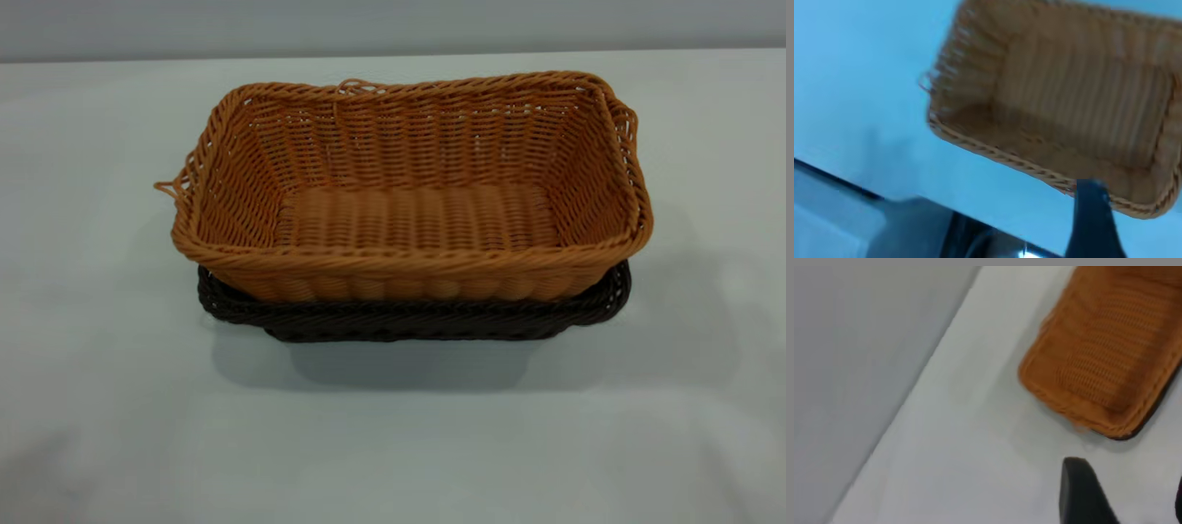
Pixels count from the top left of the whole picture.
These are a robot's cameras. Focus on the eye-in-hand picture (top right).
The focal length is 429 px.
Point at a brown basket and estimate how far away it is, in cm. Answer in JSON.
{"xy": [1077, 104], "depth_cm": 58.6}
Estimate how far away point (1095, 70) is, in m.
0.581
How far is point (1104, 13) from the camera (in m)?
0.462
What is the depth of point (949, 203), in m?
0.661
